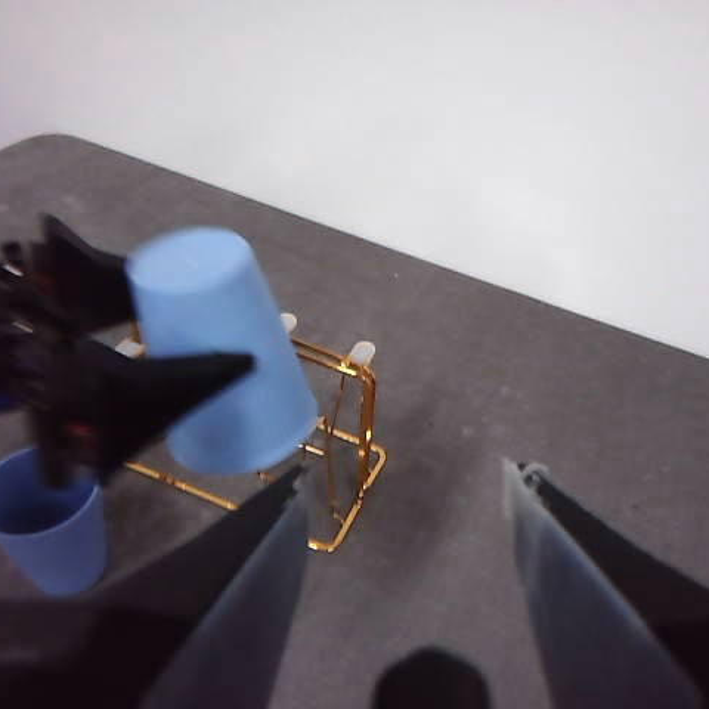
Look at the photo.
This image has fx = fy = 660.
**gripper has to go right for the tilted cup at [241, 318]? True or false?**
false

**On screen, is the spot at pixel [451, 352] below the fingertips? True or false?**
false

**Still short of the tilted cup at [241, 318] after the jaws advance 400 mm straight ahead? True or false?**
false

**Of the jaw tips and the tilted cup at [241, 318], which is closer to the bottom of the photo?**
the jaw tips

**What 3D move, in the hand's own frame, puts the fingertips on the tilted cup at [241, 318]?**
90 mm to the left, then 32 mm down, then 202 mm forward

